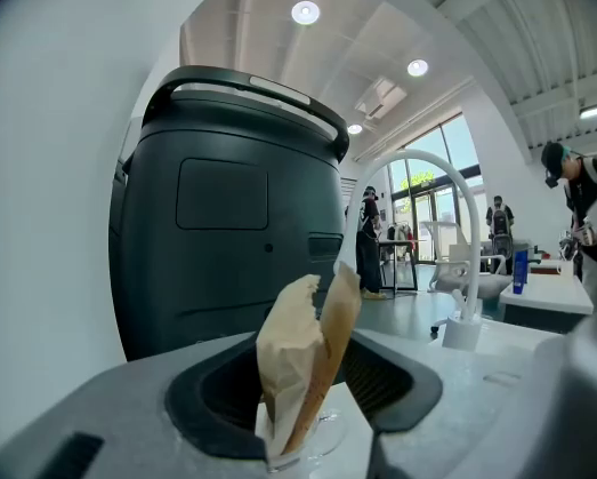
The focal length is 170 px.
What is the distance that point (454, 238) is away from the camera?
111.6 centimetres

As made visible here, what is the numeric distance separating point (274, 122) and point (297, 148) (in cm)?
7.5

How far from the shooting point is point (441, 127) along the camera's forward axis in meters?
3.637

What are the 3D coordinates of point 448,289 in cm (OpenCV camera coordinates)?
(100.2, 32.8, 90.1)

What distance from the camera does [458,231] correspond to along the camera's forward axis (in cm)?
114.5

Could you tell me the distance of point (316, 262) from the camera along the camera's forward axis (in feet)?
1.214

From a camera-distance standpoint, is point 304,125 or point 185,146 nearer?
point 185,146

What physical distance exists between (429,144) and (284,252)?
626.4 centimetres

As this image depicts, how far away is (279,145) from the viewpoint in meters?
0.342

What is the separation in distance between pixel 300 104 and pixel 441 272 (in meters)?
1.314

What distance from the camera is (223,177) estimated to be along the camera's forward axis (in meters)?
0.281

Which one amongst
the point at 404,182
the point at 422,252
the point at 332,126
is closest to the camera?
the point at 332,126

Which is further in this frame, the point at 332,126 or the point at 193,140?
the point at 332,126

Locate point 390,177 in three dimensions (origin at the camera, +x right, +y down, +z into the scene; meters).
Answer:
(3.351, -2.291, 5.672)

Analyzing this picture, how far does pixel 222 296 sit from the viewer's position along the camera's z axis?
26.6 centimetres

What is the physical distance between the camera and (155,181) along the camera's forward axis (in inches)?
9.16

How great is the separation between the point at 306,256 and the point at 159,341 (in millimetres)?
312

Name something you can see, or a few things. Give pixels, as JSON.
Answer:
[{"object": "small clear glass cup", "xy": [325, 438]}]
